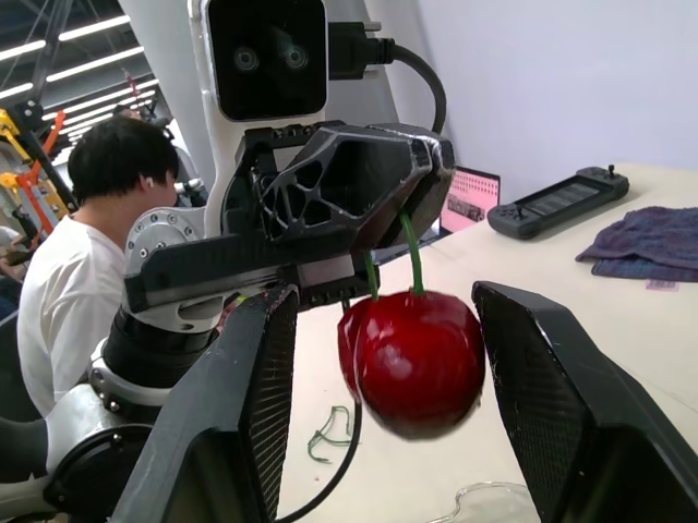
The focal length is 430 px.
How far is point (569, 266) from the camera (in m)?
0.538
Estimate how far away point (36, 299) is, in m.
0.770
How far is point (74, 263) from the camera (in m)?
0.766
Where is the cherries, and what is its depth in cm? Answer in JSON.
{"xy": [414, 361], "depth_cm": 8.1}
